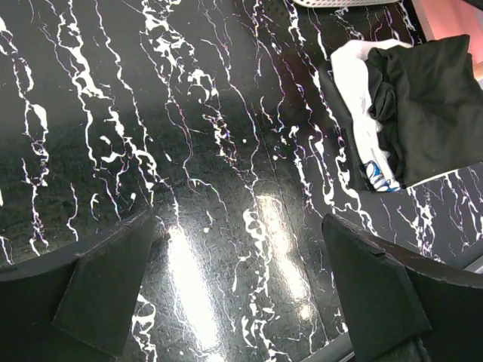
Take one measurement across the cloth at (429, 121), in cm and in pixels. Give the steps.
Actual size ≈ 19.9 cm
Endpoints: (418, 46), (437, 175)
Apparent size = sqrt((437 - 418)^2 + (175 - 46)^2) = 130 px
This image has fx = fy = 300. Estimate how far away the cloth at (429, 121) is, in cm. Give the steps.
Depth = focal length * actual size / apparent size = 300 * 19.9 / 130 = 45.9 cm
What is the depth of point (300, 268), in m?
0.39
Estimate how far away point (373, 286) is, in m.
0.09
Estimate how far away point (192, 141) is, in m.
0.36
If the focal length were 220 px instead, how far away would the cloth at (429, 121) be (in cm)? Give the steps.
Depth = focal length * actual size / apparent size = 220 * 19.9 / 130 = 33.7 cm
